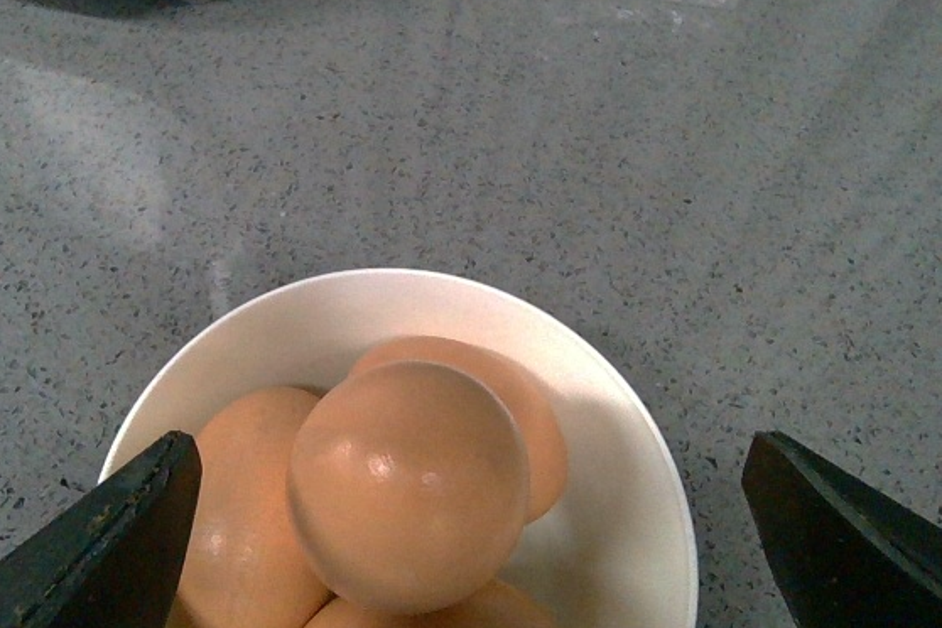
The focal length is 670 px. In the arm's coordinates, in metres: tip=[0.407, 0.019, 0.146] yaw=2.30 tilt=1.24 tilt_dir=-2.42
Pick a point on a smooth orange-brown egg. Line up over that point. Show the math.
Smooth orange-brown egg: pixel (411, 485)
Where the gripper would land: (456, 451)
Error right in the picture ≈ -0.007 m
Error up in the picture ≈ -0.005 m
Picture right, in the arm's axes = (cos(yaw), sin(yaw)) = (cos(2.30), sin(2.30)) = (-0.666, 0.746)
Picture up, in the arm's axes = (-sin(yaw), cos(yaw)) = (-0.746, -0.666)
Move = error right * picture right + error up * picture up = -0.007 * (-0.666, 0.746) + (-0.005) * (-0.746, -0.666) = (0.008, -0.002) m
Goal = tip + move = (0.407, 0.019) + (0.008, -0.002) = (0.415, 0.017) m
Length of the move = sqrt(0.008^2 + (-0.002)^2) = 0.008 m
Lined up before moving (within 0.02 m)? 0.008 < 0.02, so yes
